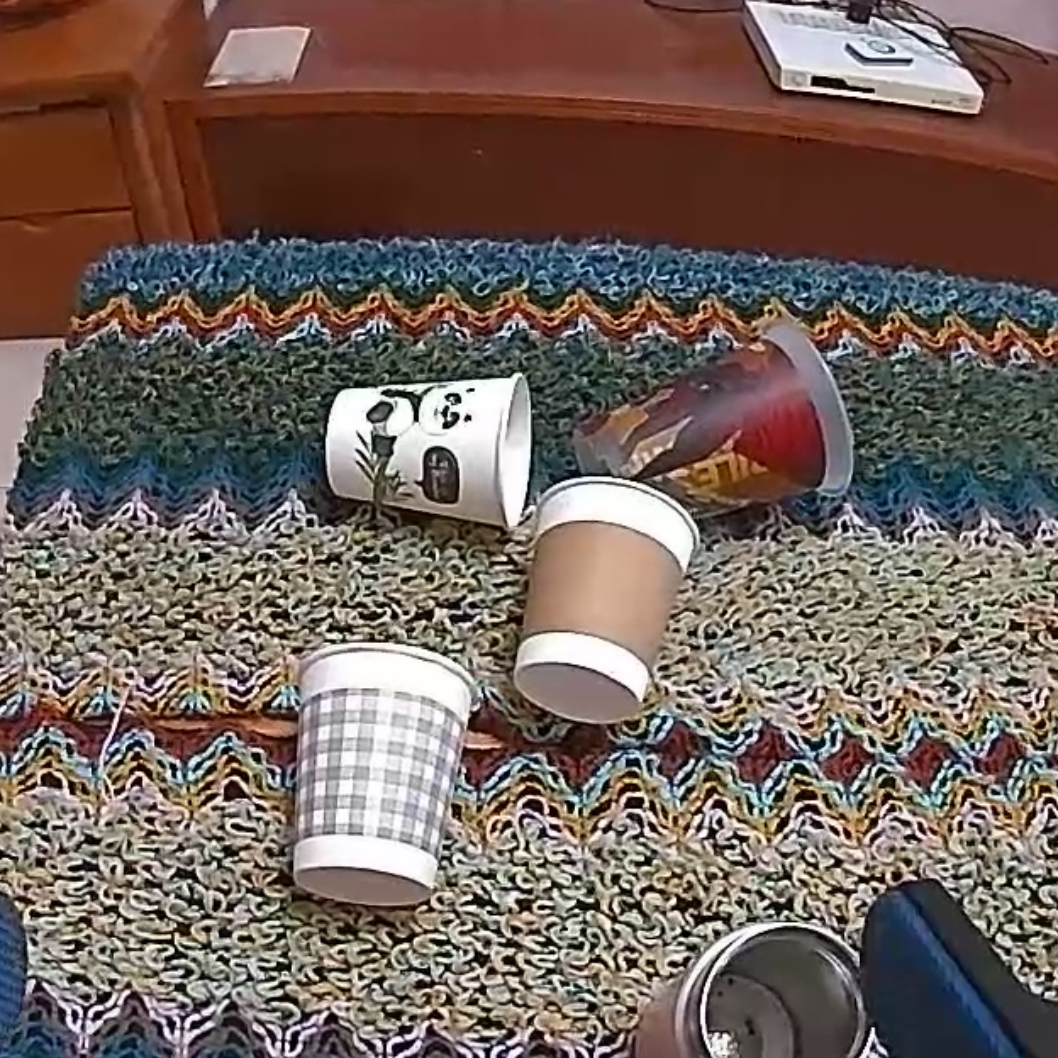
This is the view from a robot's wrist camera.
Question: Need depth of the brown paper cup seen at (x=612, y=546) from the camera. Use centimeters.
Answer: about 41.0 centimeters

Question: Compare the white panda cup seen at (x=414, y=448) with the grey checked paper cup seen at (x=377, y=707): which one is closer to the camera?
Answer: the grey checked paper cup

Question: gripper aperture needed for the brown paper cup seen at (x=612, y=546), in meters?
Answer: about 0.057 meters

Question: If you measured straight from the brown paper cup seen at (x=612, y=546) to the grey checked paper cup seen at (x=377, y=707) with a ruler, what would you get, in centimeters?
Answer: about 11.4 centimeters

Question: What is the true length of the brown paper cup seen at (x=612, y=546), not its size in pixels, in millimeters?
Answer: about 99 millimeters

